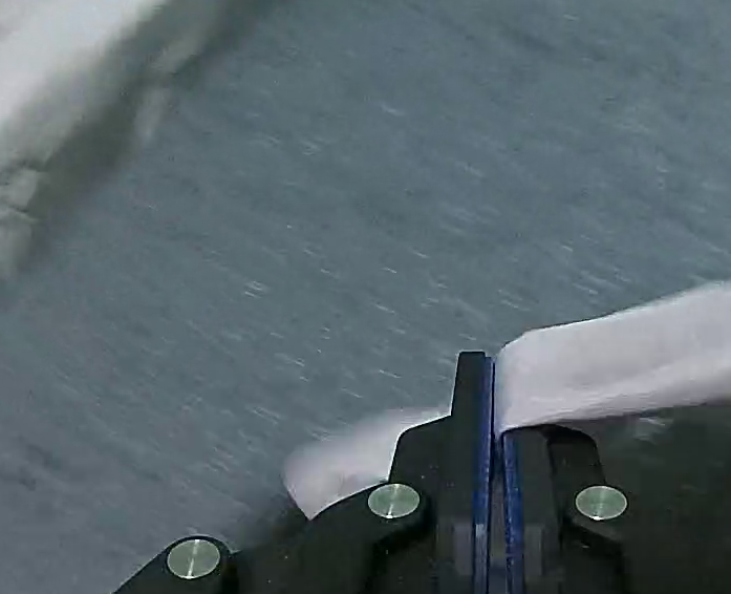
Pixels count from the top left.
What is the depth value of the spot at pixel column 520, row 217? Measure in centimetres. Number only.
32.1
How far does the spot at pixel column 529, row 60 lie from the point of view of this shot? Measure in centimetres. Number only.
39.5
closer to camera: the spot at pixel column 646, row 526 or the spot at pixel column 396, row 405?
spot at pixel column 646, row 526
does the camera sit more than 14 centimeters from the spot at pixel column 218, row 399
yes
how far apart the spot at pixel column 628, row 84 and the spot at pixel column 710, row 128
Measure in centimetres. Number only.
6.5
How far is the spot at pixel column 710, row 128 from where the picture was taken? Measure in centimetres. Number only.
30.1
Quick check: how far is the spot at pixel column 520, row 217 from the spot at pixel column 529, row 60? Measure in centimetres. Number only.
14.0
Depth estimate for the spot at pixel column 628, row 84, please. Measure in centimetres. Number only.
34.6
